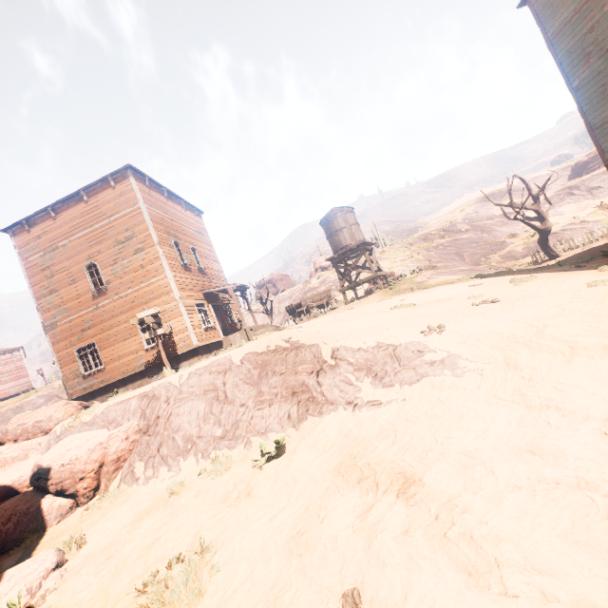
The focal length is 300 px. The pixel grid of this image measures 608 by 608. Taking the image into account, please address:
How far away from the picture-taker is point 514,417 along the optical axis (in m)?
4.28

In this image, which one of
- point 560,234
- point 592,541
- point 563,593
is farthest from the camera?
point 560,234

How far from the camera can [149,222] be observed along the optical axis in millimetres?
16016

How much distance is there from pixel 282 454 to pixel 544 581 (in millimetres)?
4789

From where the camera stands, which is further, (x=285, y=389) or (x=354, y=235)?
(x=354, y=235)

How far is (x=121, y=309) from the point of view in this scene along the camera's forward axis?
1625 cm

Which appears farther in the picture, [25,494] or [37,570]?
[25,494]

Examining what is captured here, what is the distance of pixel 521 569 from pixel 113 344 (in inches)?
722

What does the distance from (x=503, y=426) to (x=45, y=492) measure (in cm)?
1160

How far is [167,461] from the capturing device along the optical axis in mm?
8156

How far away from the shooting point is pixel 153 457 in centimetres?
844

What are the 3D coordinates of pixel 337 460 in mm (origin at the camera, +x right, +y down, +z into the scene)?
(568, 2633, 5121)

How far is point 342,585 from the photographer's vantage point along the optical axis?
2.79 m

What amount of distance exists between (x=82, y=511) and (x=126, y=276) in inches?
455

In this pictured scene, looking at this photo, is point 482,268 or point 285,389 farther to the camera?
point 482,268

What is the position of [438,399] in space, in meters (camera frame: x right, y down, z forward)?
(2.57, 1.83, 5.82)

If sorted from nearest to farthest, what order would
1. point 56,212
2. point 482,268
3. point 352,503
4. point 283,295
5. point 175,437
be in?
point 352,503 → point 175,437 → point 56,212 → point 482,268 → point 283,295

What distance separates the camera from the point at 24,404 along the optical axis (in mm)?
31141

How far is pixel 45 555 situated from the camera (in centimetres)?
536

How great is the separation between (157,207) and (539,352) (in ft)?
61.2

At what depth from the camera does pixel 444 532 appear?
290cm

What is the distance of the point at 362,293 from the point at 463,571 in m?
26.3

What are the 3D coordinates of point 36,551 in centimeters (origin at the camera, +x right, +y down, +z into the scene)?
(-569, 527, 647)
